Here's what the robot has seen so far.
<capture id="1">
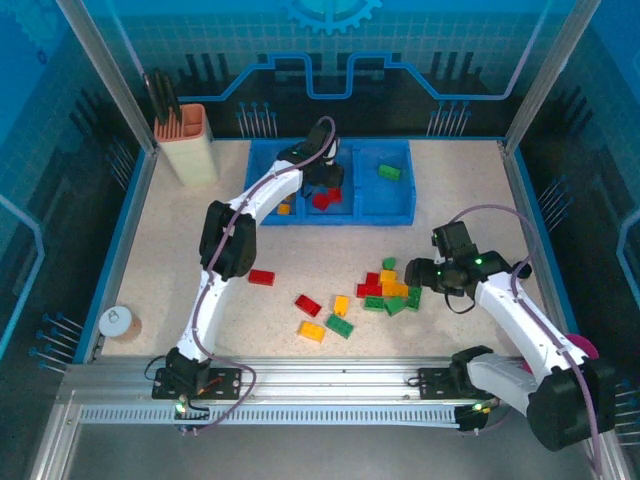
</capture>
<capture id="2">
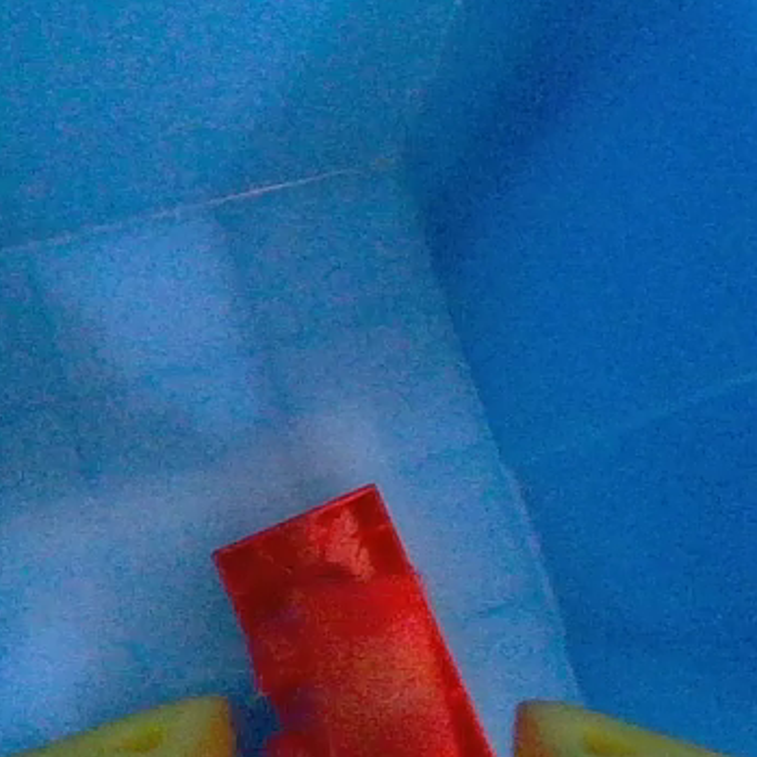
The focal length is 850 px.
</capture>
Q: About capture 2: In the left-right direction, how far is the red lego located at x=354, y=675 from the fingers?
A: 0.2 centimeters to the left
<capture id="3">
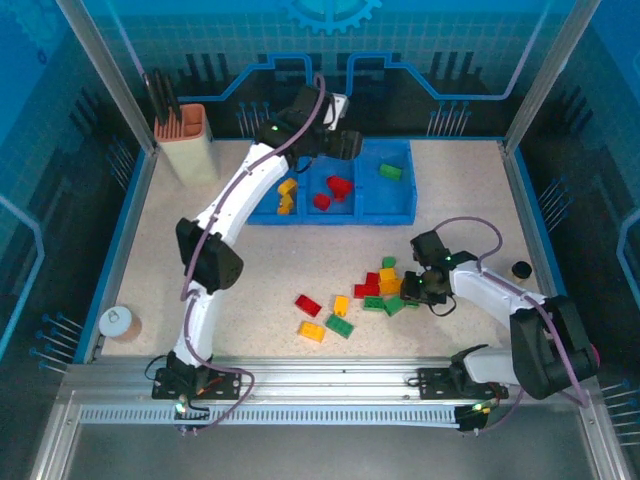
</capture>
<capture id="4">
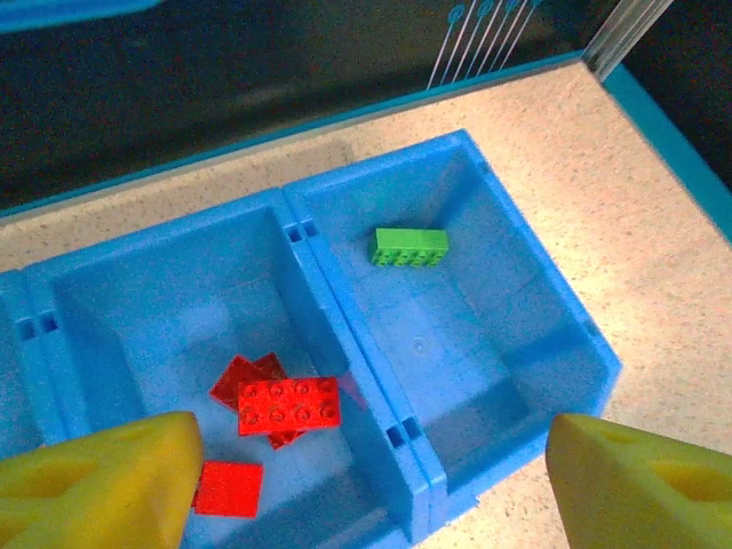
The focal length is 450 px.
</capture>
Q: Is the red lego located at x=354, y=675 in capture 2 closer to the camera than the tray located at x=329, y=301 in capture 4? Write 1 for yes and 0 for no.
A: 1
